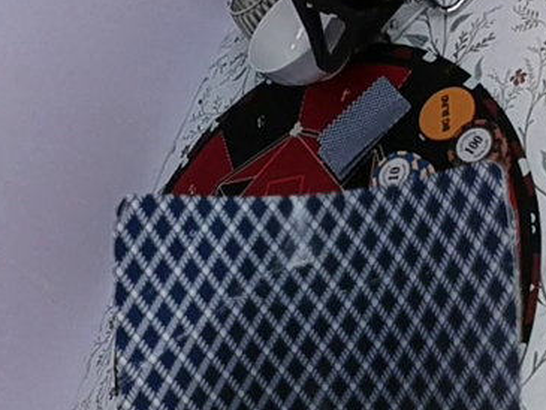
[request] Which object, the spot at pixel x=404, y=32 or the spot at pixel x=111, y=95, has more distance to the camera?
[reply] spot at pixel x=111, y=95
[request] please estimate depth for the spot at pixel x=258, y=151
Measure in m. Digits only.
[reply] 0.535
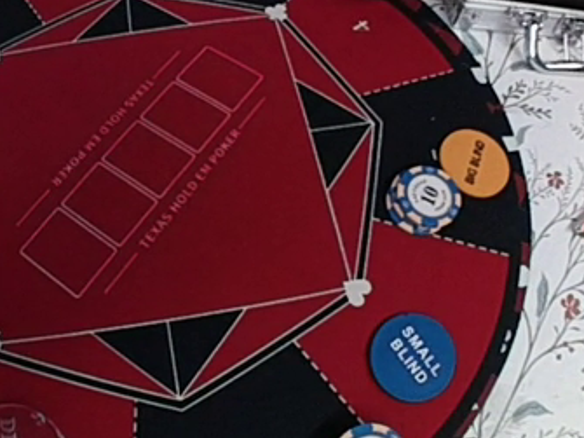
[request] Which object, the spot at pixel x=86, y=255 or the spot at pixel x=537, y=159, has more distance to the camera?
[reply] spot at pixel x=537, y=159
[request] please estimate depth for the spot at pixel x=473, y=49
Measure in m. Digits only.
[reply] 0.420
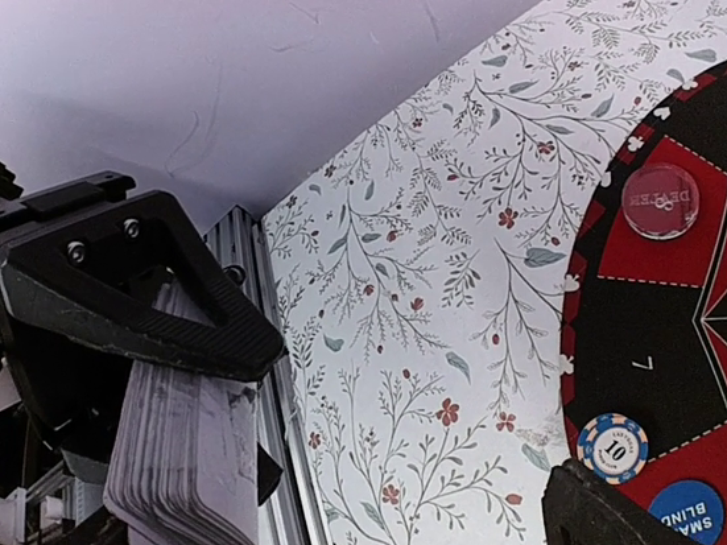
[request] Which object, the spot at pixel x=372, y=465 or the spot at pixel x=297, y=350, has more distance to the camera?
[reply] spot at pixel x=297, y=350
[request] please estimate depth for the spot at pixel x=521, y=141
Measure in m. Digits only.
[reply] 0.381
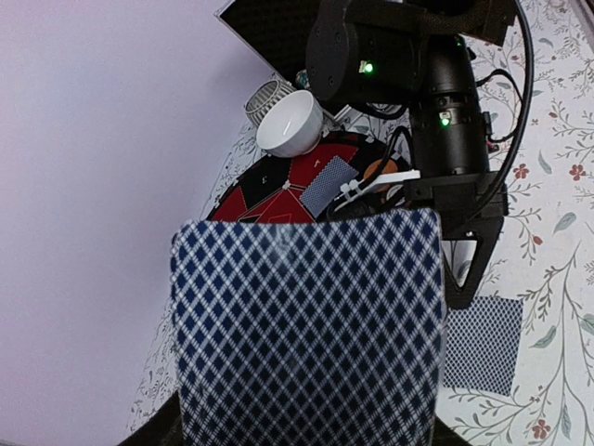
[request] Which object, the spot at pixel x=357, y=13 or the spot at pixel x=39, y=371, has more distance to the camera?
[reply] spot at pixel x=39, y=371
[request] please estimate depth for the spot at pixel x=492, y=187
Measure in m. Digits only.
[reply] 0.157
